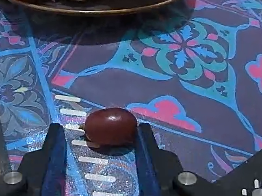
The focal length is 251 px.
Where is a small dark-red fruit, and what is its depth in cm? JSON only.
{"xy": [109, 126], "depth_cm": 11.7}
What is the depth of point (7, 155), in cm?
11.9
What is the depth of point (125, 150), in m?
0.124
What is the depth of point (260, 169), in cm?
11.1
